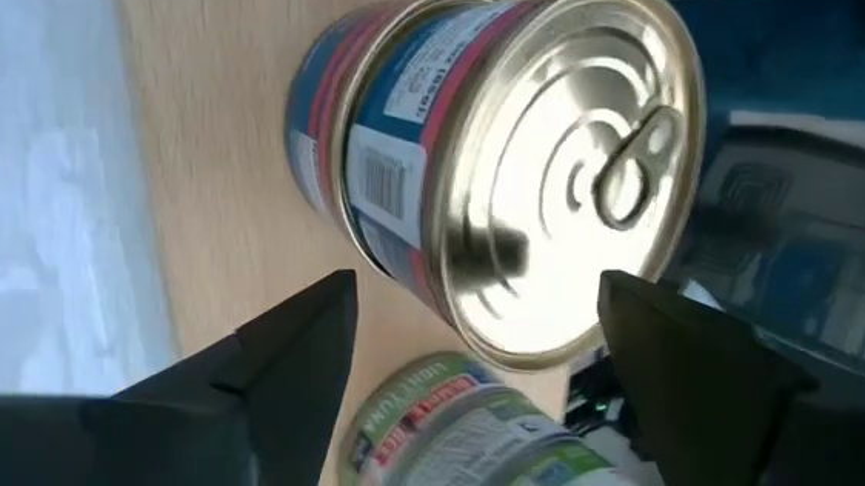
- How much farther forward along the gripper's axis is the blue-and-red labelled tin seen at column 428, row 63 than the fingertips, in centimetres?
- 1.1 centimetres
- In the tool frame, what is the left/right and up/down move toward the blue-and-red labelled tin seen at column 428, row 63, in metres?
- 0.011 metres left; 0.049 metres up
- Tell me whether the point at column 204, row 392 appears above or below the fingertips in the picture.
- below
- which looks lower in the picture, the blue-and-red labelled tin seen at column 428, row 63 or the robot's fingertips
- the robot's fingertips
